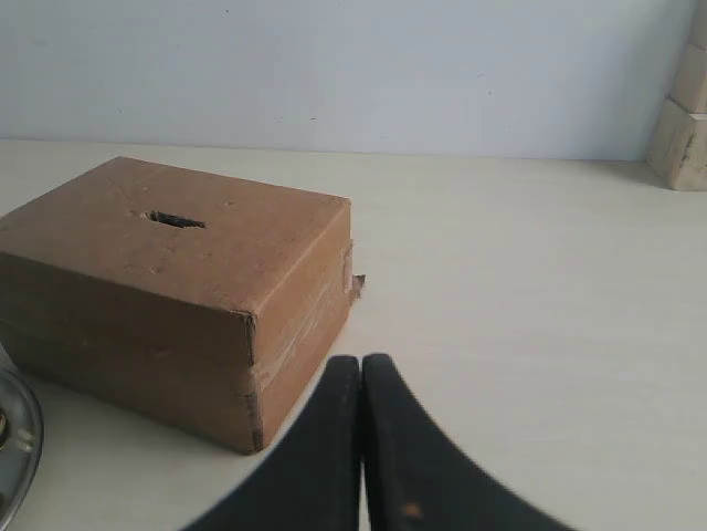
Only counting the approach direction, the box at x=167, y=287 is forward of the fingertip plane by 15.1cm.
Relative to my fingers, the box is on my left.
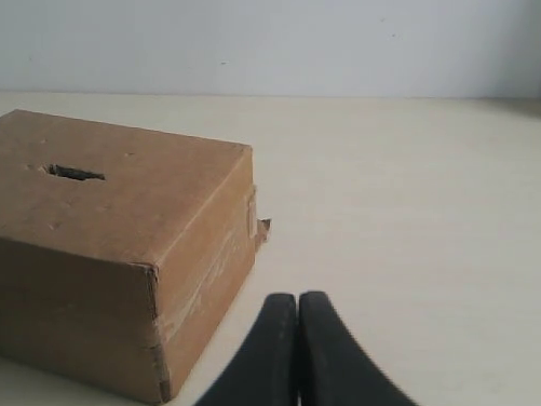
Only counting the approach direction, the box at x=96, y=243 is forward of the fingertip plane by 13.8cm.
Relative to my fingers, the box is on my left.
